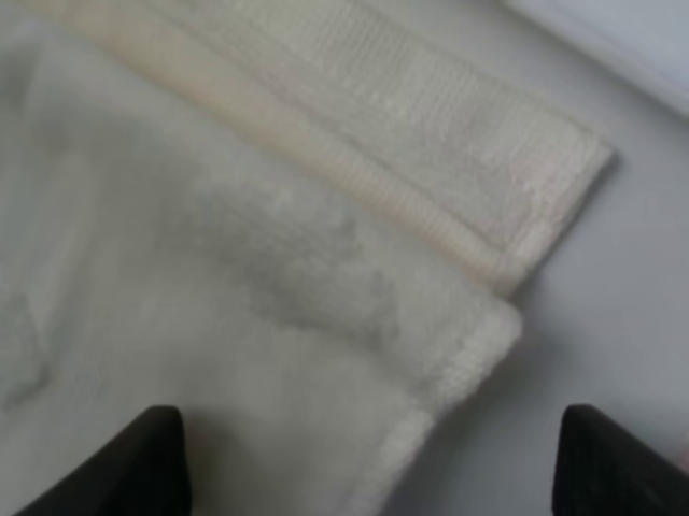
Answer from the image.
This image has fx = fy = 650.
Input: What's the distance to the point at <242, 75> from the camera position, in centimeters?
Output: ~11.2 cm
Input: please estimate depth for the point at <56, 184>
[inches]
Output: ~4.5 in
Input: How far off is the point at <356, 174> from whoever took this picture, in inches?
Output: ~4.4 in
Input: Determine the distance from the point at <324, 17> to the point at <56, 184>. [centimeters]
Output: ~5.4 cm
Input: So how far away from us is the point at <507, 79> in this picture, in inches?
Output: ~4.2 in
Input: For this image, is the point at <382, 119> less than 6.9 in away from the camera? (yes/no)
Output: yes
